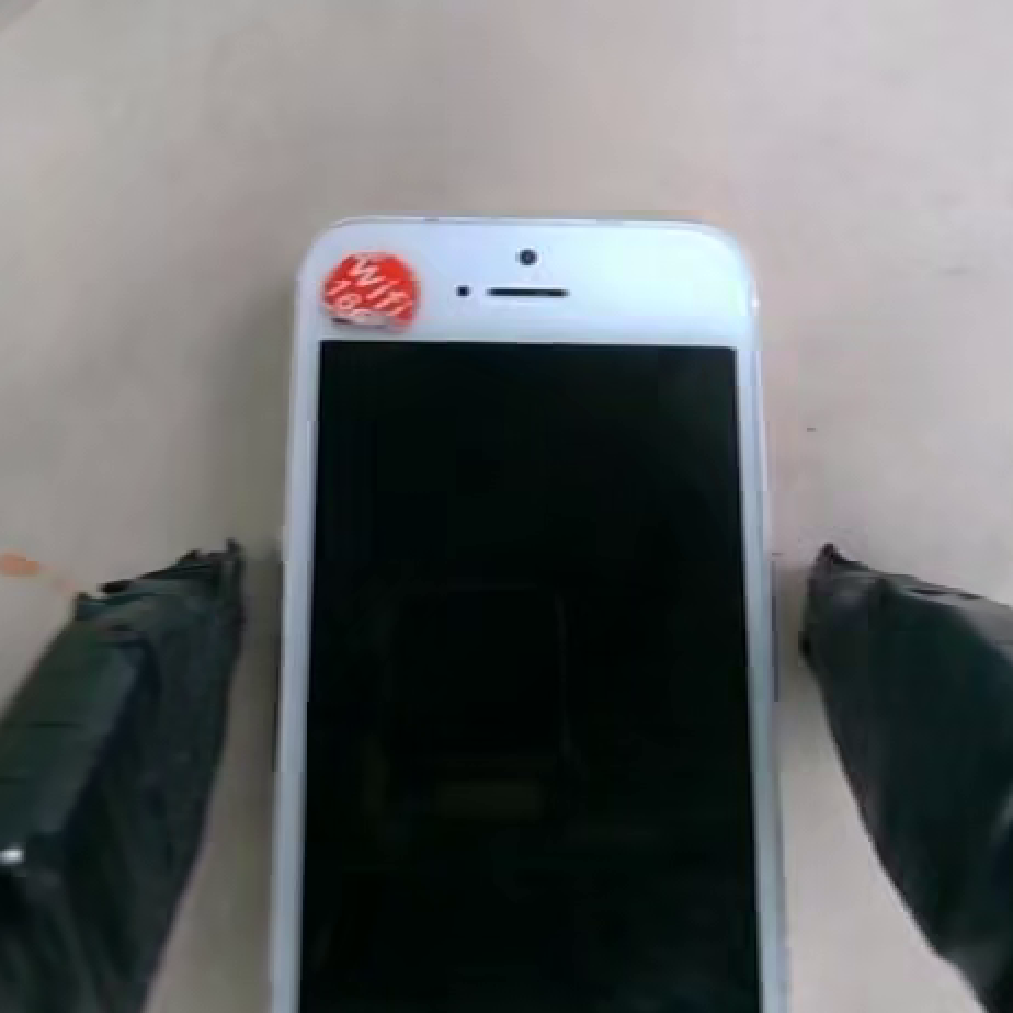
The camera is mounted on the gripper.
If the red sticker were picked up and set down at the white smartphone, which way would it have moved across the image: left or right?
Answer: right
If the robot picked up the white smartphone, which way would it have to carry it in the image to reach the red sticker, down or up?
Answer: up
